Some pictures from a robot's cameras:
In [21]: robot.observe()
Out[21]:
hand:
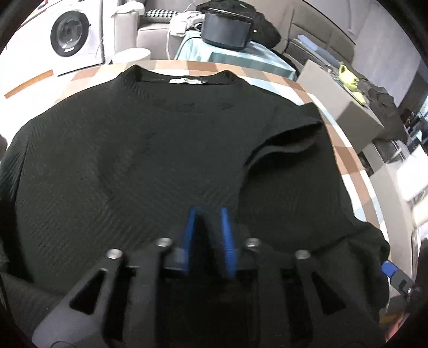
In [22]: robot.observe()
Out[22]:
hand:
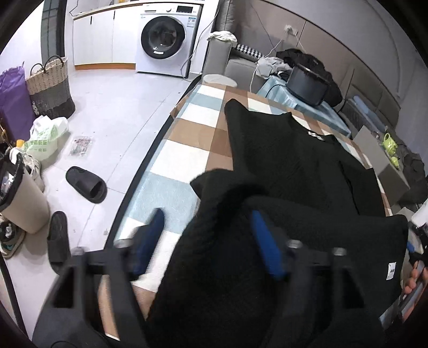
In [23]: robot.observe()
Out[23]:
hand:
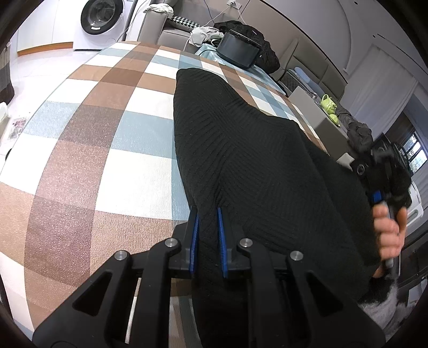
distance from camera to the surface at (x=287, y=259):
65 mm
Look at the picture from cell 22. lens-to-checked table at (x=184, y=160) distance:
255 mm
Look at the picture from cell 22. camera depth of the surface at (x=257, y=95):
525 mm
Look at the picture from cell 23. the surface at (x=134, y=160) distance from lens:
175 mm
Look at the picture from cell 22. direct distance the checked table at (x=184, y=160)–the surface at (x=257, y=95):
424 mm
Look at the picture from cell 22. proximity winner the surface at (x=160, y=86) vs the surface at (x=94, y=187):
the surface at (x=94, y=187)
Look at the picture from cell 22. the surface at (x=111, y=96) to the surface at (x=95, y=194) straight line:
1239 mm
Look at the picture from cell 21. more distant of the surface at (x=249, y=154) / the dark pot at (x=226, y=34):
the dark pot at (x=226, y=34)
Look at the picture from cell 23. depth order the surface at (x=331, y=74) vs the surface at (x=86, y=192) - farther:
the surface at (x=331, y=74)
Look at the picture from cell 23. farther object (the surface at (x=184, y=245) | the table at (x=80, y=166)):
the table at (x=80, y=166)
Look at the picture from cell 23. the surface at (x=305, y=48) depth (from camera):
2047 mm
